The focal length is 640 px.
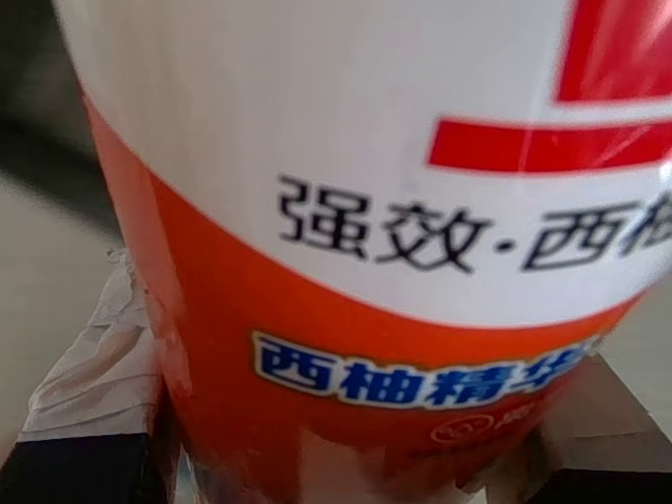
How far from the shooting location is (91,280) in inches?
12.08

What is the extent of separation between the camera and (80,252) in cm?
30.7

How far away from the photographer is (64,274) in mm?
306

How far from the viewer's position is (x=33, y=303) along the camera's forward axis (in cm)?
30.5
